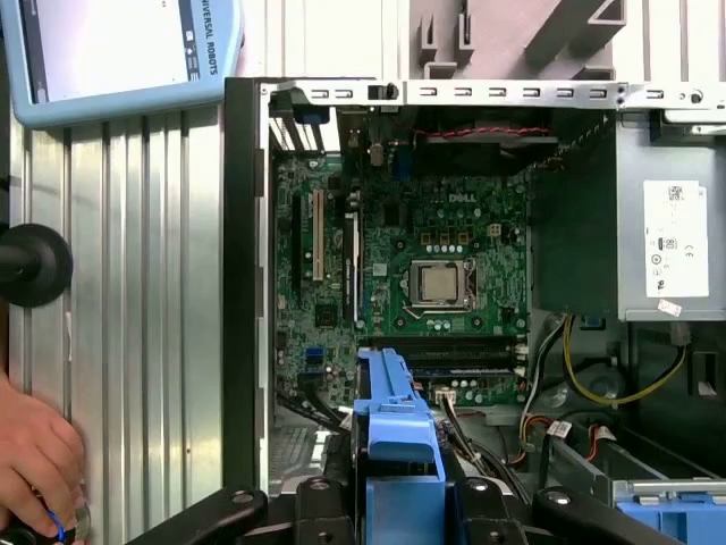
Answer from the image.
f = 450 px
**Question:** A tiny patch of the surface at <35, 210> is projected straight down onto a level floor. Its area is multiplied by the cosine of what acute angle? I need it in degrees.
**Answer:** 0 deg.

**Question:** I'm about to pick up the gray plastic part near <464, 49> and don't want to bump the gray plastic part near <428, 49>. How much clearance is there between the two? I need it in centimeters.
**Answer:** 2.0 cm.

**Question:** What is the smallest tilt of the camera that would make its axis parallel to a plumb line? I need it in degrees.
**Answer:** 1 deg.

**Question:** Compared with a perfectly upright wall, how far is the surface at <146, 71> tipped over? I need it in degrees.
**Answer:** 86 deg.

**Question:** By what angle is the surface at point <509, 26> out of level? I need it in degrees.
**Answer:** 2 deg.

